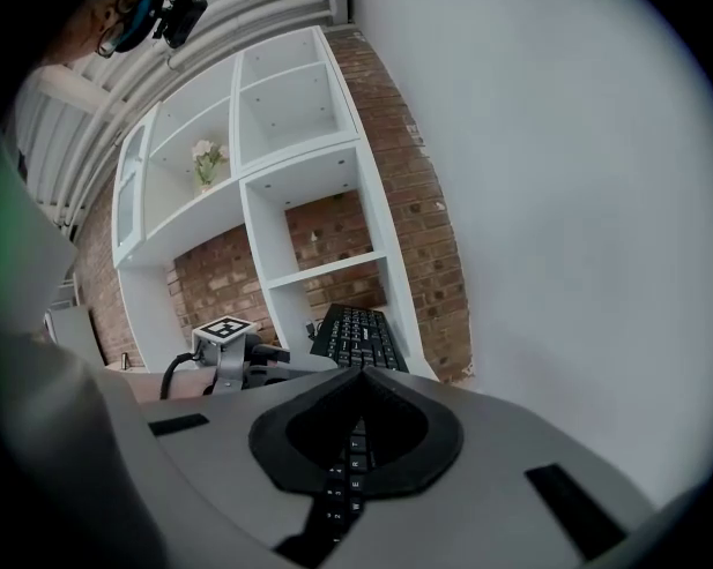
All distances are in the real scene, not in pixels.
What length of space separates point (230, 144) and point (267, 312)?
599 mm

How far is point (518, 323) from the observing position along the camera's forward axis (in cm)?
38.8

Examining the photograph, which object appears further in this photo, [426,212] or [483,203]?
[426,212]

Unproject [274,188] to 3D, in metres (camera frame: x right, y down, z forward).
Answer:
(-0.213, -0.246, 0.394)

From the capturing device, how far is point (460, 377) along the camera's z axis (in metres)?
0.724

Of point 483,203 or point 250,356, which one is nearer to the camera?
point 250,356

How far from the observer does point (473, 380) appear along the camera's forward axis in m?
0.705

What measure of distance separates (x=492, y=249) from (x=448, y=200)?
274 millimetres

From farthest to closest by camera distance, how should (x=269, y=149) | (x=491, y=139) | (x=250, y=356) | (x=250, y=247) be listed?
1. (x=250, y=247)
2. (x=269, y=149)
3. (x=491, y=139)
4. (x=250, y=356)

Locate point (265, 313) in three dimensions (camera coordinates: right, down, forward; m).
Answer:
(-0.384, 0.122, 0.687)

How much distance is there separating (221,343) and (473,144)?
2.283 ft

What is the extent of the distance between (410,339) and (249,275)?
0.665m

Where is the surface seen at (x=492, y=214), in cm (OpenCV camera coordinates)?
(38.1, -19.8, 39.3)

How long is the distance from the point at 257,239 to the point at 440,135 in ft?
2.245

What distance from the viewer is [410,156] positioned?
0.598 meters

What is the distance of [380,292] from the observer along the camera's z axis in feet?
2.184

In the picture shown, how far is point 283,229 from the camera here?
0.520m

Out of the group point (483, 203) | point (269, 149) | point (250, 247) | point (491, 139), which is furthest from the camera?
point (250, 247)

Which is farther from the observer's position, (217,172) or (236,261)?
(236,261)

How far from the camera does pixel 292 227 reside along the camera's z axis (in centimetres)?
64.2

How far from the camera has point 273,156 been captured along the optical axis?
0.317 meters

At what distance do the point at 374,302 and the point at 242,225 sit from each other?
2.085 feet

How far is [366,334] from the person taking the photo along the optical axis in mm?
327
